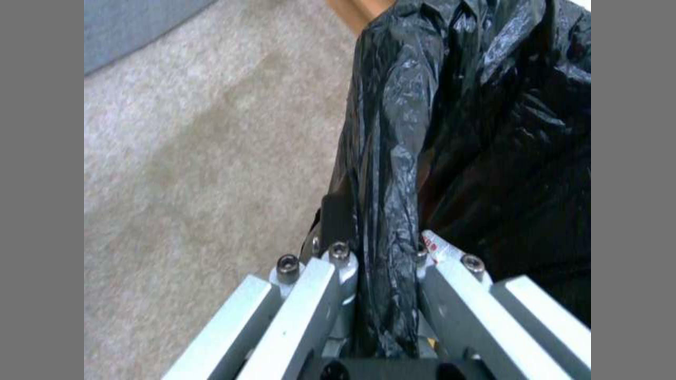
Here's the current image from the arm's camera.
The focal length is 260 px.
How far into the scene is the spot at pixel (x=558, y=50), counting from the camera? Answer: 0.146 m
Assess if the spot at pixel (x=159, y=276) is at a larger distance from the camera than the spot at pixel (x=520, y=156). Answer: yes
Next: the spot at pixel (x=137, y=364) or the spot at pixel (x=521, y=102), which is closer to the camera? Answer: the spot at pixel (x=521, y=102)
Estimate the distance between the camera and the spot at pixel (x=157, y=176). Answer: 0.353 m
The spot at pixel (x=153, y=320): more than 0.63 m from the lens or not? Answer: no
